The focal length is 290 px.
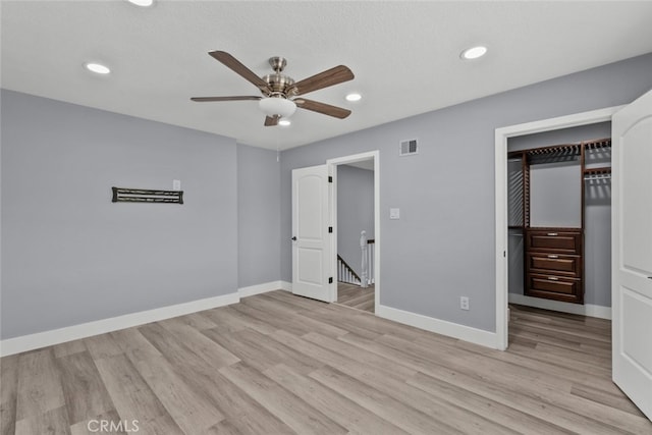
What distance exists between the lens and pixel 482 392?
214 cm

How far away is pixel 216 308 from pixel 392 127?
351 cm

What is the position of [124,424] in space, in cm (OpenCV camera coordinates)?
(-128, 131, 184)

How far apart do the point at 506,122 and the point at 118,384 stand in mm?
4105

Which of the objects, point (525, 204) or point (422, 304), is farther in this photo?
point (525, 204)

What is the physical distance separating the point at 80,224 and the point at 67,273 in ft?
1.74

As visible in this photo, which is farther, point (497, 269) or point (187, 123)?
point (187, 123)

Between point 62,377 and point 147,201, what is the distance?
198cm

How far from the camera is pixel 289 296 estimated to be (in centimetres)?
480

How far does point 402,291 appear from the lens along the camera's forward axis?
3600 mm

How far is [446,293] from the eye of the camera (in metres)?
3.23

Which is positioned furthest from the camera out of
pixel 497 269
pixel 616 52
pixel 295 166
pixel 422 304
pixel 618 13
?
pixel 295 166

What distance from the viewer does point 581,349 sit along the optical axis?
278 cm

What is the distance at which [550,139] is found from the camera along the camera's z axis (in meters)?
4.03

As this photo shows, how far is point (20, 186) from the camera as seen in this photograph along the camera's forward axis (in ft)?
9.39

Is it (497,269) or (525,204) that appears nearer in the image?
(497,269)

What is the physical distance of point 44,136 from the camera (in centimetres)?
299

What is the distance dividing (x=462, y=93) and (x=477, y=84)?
0.66ft

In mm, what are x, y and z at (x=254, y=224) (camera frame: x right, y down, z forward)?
(-1240, 123, 5012)

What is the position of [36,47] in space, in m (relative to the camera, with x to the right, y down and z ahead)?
(-2.10, -1.23, 2.11)

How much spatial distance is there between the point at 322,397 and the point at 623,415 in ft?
6.44

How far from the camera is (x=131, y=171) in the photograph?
11.7 ft

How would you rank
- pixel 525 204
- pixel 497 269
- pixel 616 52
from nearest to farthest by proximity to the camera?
pixel 616 52 < pixel 497 269 < pixel 525 204
